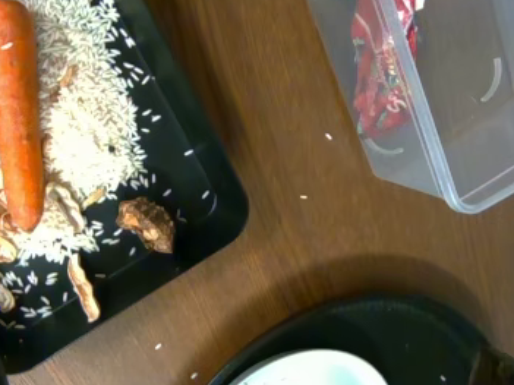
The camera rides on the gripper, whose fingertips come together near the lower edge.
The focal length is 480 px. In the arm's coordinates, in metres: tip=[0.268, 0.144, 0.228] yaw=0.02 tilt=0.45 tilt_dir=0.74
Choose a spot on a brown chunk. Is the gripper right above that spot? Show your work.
Brown chunk: pixel (145, 220)
Spot straight below the gripper: (118, 202)
Error right in the picture ≈ 0.016 m
Error up in the picture ≈ -0.010 m
Picture right, in the arm's axes = (cos(yaw), sin(yaw)) = (cos(0.02), sin(0.02)) = (1.000, 0.020)
Picture up, in the arm's axes = (-sin(yaw), cos(yaw)) = (-0.020, 1.000)
Move = error right × picture right + error up × picture up = 0.016 × (1.000, 0.020) + (-0.010) × (-0.020, 1.000) = (0.016, -0.010) m
Goal = tip + move = (0.268, 0.144) + (0.016, -0.010) = (0.284, 0.134) m
Length of the move = √(0.016² + (-0.010)²) = 0.019 m
Lined up (within 0.02 m)? 0.019 < 0.02, so yes
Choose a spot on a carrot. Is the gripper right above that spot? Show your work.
Carrot: pixel (2, 21)
Spot straight below the gripper: (118, 202)
Error right in the picture ≈ -0.060 m
Error up in the picture ≈ 0.103 m
Picture right, in the arm's axes = (cos(yaw), sin(yaw)) = (cos(0.02), sin(0.02)) = (1.000, 0.020)
Picture up, in the arm's axes = (-sin(yaw), cos(yaw)) = (-0.020, 1.000)
Move = error right × picture right + error up × picture up = -0.060 × (1.000, 0.020) + 0.103 × (-0.020, 1.000) = (-0.062, 0.102) m
Goal = tip + move = (0.268, 0.144) + (-0.062, 0.102) = (0.206, 0.246) m
Length of the move = √((-0.062)² + 0.102²) = 0.119 m
Lined up (within 0.02 m)? 0.119 ≥ 0.02, so no
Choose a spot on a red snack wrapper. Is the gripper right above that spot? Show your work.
Red snack wrapper: pixel (380, 101)
Spot straight below the gripper: (118, 202)
Error right in the picture ≈ 0.164 m
Error up in the picture ≈ 0.068 m
Picture right, in the arm's axes = (cos(yaw), sin(yaw)) = (cos(0.02), sin(0.02)) = (1.000, 0.020)
Picture up, in the arm's axes = (-sin(yaw), cos(yaw)) = (-0.020, 1.000)
Move = error right × picture right + error up × picture up = 0.164 × (1.000, 0.020) + 0.068 × (-0.020, 1.000) = (0.163, 0.071) m
Goal = tip + move = (0.268, 0.144) + (0.163, 0.071) = (0.431, 0.215) m
Length of the move = √(0.163² + 0.071²) = 0.178 m
Lined up (within 0.02 m)? 0.178 ≥ 0.02, so no
